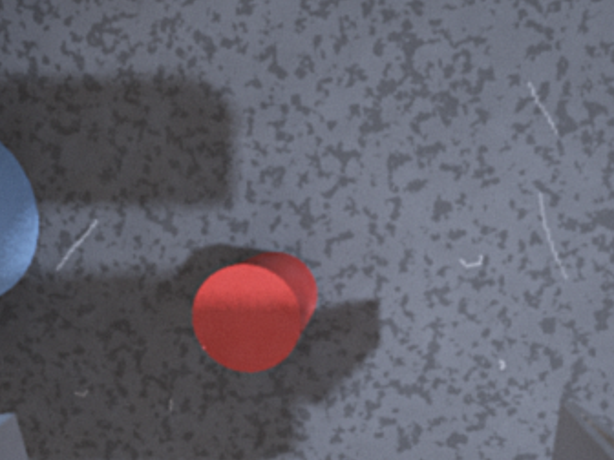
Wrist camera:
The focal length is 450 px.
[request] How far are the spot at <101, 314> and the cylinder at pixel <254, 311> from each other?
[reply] 3.2 in
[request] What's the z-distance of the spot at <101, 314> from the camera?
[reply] 6.9 in
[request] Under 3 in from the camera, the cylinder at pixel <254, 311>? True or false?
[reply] false
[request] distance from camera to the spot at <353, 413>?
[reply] 6.4 in
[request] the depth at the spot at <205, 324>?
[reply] 5.0 in
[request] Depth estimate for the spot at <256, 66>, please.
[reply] 6.4 in
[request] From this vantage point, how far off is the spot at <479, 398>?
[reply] 6.1 in
